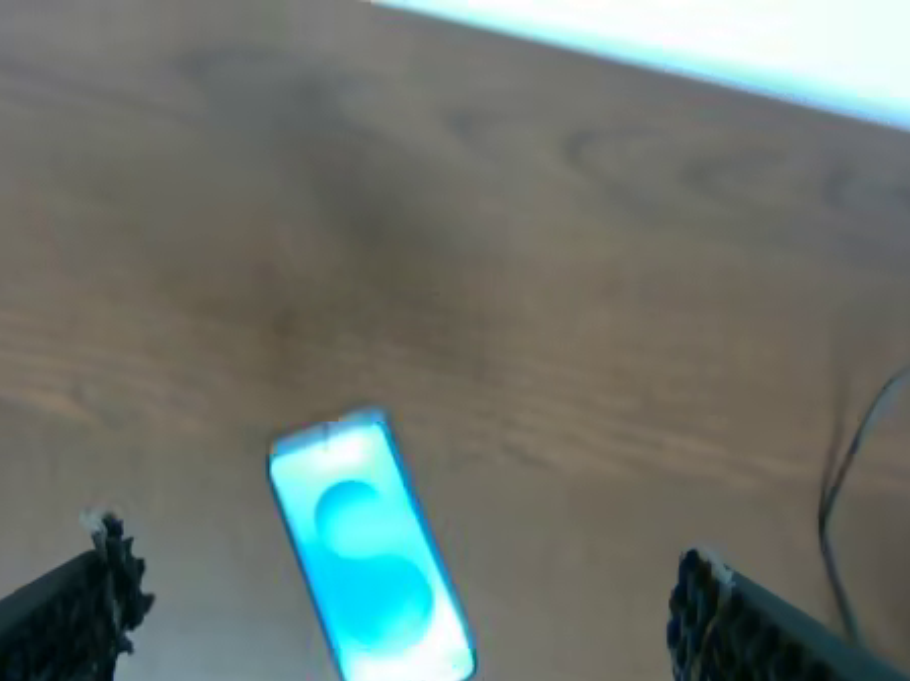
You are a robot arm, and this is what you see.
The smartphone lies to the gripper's left.
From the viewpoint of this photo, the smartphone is 37.6 cm away.
